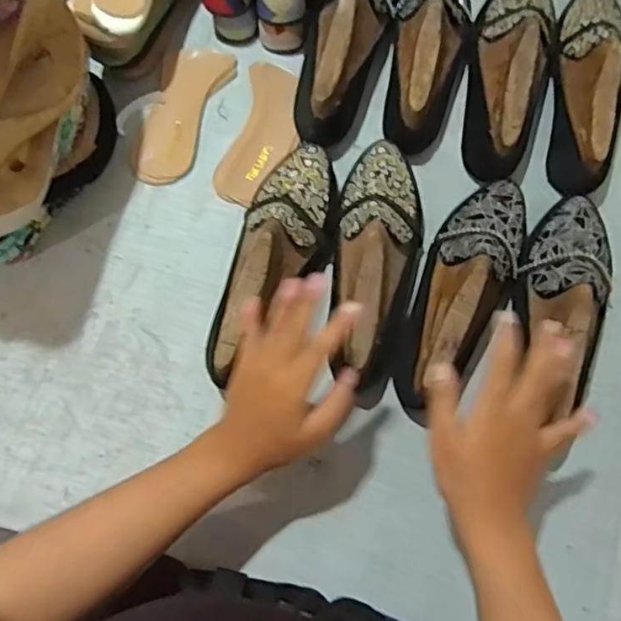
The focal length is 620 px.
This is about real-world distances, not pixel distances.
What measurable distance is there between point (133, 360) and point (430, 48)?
0.412 meters

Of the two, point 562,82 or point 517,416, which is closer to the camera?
point 517,416

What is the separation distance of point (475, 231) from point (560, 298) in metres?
0.095

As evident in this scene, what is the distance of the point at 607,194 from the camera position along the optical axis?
645mm

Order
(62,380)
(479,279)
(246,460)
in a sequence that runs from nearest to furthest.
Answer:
(246,460)
(479,279)
(62,380)

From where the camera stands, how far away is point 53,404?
58.1cm

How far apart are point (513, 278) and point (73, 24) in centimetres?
46.1

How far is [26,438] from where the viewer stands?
571 millimetres

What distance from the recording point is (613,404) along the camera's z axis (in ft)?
1.920

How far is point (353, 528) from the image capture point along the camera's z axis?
0.550m

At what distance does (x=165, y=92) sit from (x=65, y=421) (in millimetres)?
357

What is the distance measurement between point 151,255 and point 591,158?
43.4 centimetres

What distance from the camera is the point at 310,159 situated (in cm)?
60.9

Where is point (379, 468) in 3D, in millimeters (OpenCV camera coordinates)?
(63, 143, 564)

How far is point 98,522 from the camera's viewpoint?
1.308 ft

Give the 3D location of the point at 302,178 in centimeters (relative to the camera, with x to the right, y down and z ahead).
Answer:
(-0.8, -12.7, 60.1)

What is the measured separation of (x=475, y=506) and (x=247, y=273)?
258mm

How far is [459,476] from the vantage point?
430 mm

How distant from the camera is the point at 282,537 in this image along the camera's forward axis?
539 mm

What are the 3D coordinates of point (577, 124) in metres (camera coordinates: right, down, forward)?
(0.256, -0.178, 0.598)

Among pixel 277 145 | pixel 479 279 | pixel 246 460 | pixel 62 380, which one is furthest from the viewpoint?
pixel 277 145

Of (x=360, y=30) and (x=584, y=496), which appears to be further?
(x=360, y=30)
